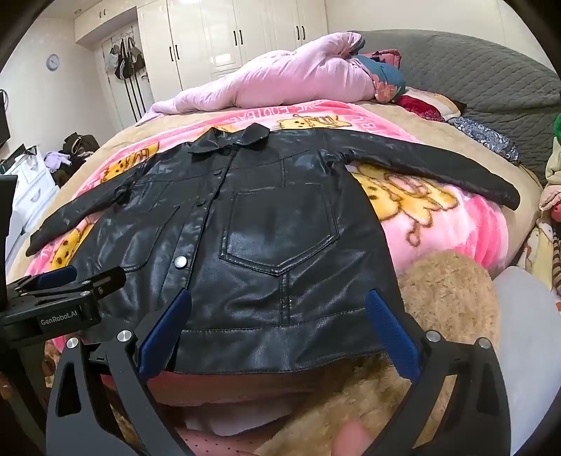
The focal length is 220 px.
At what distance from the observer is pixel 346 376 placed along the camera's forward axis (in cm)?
15.9

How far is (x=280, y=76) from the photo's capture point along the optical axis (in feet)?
2.497

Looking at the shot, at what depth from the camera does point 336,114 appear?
0.637 m

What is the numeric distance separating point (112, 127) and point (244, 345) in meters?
3.917

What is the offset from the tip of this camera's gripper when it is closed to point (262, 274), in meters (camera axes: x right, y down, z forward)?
(-0.017, 0.006, 0.077)

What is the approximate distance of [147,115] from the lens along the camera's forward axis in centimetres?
135.8

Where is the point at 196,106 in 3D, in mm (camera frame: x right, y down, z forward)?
(-480, -727, 1043)

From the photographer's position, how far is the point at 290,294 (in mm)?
188

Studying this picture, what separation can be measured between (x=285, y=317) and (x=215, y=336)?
6.4 cm

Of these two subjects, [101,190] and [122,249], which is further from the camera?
[101,190]

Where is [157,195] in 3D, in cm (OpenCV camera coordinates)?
(-23.8, -6.9, 37.1)

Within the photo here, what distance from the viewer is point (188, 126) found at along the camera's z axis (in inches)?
29.50

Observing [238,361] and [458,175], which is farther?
[458,175]

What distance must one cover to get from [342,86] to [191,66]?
7.231 ft

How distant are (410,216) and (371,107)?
2.840 ft

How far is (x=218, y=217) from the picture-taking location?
27.7 centimetres

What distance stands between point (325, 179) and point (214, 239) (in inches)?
7.19

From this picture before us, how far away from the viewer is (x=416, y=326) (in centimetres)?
7.1

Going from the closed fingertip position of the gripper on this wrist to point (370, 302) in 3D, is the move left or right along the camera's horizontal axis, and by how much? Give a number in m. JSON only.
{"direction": "right", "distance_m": 0.049}

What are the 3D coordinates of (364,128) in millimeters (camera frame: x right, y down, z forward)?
(241, -288, 526)

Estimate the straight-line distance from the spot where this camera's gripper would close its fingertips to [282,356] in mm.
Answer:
66

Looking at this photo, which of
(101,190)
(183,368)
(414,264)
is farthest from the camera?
(101,190)

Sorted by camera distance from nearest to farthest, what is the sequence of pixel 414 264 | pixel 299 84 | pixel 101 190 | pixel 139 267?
pixel 414 264
pixel 139 267
pixel 101 190
pixel 299 84

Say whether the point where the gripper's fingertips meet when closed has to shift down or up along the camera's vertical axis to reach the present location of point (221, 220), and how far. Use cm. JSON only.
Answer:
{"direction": "up", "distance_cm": 5.0}

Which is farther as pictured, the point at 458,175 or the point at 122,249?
the point at 458,175

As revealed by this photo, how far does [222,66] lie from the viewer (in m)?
2.028

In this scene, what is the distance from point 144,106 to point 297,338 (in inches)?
144.15
